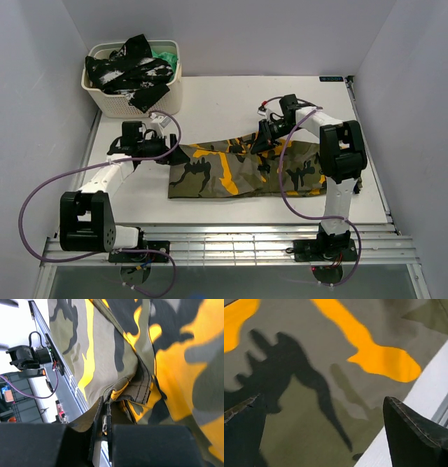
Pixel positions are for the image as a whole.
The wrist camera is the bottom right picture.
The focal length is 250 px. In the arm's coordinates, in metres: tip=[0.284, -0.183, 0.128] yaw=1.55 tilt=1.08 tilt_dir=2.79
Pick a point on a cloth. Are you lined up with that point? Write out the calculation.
Cloth: pixel (325, 313)
Where the gripper would land if it went straight down: (272, 400)
Error right in the image ≈ 0.052 m
Error up in the image ≈ 0.090 m
Image right, in the arm's axes = (cos(yaw), sin(yaw)) = (cos(1.55), sin(1.55)) = (0.021, 1.000)
Image up, in the arm's axes = (-sin(yaw), cos(yaw)) = (-1.000, 0.021)
Move = error right × image right + error up × image up = 0.052 × (0.021, 1.000) + 0.090 × (-1.000, 0.021) = (-0.089, 0.054) m
Goal = tip + move = (0.284, -0.183) + (-0.089, 0.054) = (0.195, -0.129) m
Distance to move = √((-0.089)² + 0.054²) = 0.104 m
Lined up (within 0.02 m)? 0.104 ≥ 0.02, so no
